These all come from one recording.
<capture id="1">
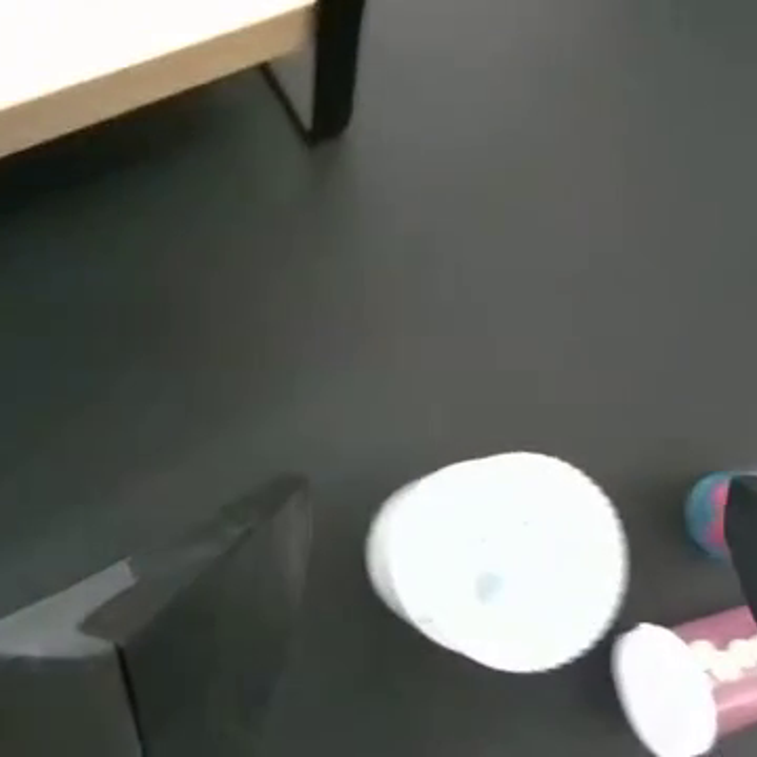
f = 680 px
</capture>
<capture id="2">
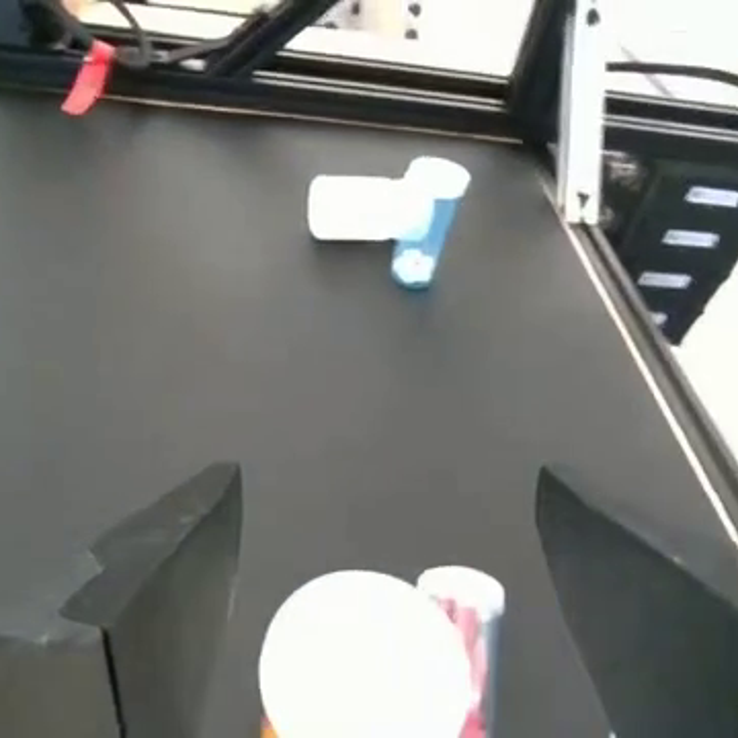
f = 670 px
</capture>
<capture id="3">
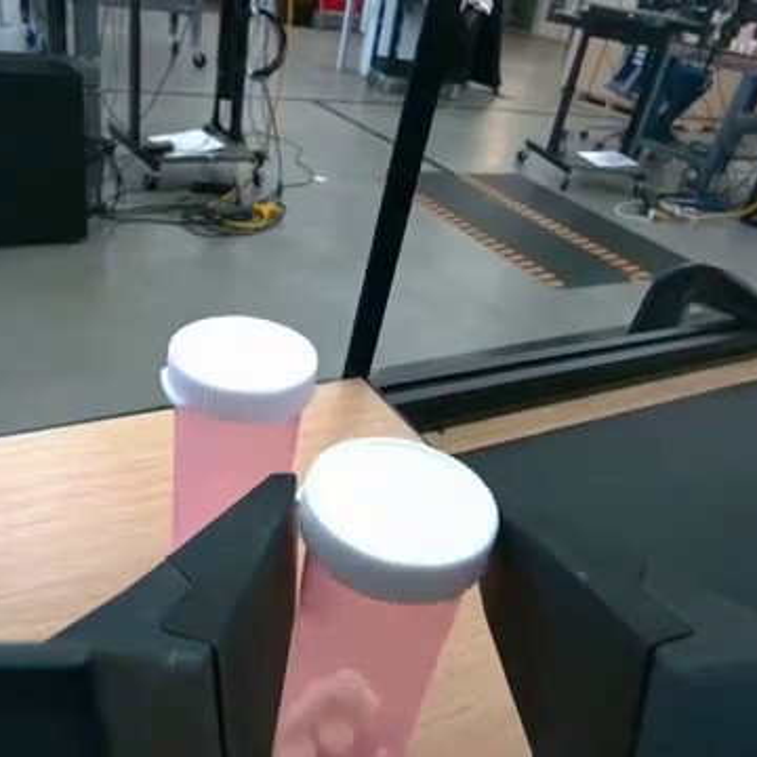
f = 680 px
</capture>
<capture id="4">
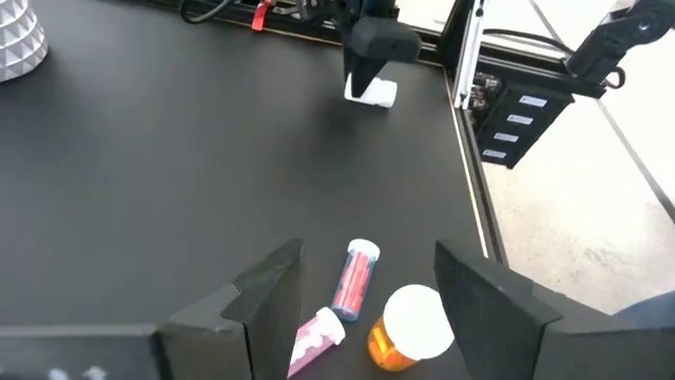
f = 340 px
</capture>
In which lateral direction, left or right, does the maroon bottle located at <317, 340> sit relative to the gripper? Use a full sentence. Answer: Horizontally, the maroon bottle located at <317, 340> is offset from the gripper to the left.
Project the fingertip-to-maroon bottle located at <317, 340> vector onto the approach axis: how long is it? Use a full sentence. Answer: In the pointing direction, the distance still to close between the jaws and the maroon bottle located at <317, 340> is 9 centimeters.
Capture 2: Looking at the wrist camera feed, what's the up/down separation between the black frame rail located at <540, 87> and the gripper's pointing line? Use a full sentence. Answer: In the end effector frame, the vertical misalignment between the approach axis and the black frame rail located at <540, 87> is 9 centimeters up.
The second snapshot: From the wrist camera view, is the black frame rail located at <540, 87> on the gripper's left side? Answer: No
